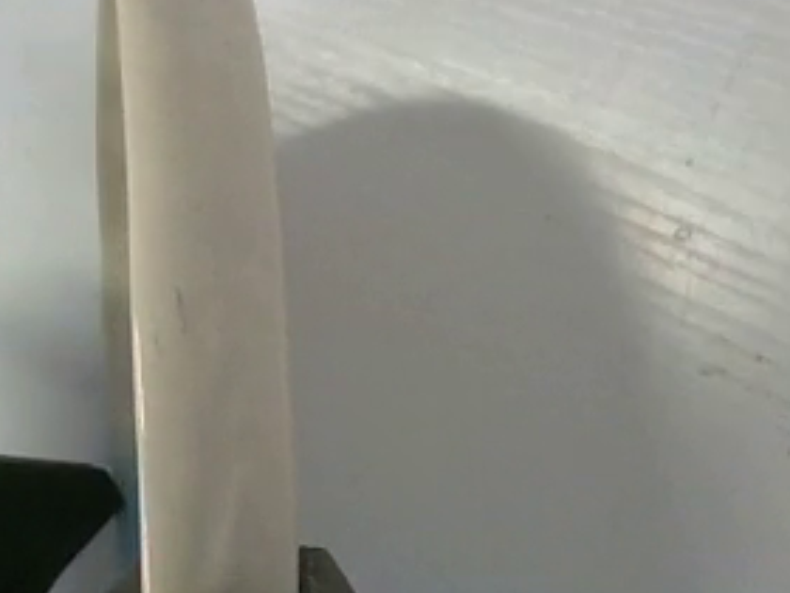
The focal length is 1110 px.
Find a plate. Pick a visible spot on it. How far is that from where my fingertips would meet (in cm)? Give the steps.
Where the fingertips would meet: at (240, 572), depth ~ 14.9 cm
Plate: at (201, 300), depth ~ 10.9 cm
Ahead = object depth - fingertip depth = 10.9 - 14.9 = -4.0 cm
Right of the fingertips ~ -0.2 cm
Down from the fingertips ~ -3.2 cm
Total distance = sqrt(ahead**2 + right**2 + down**2) = sqrt((-4.0)**2 + (-0.2)**2 + (-3.2)**2) = 5.1 cm
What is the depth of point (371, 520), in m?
0.268
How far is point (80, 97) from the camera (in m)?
0.300
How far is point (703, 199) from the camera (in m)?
0.232
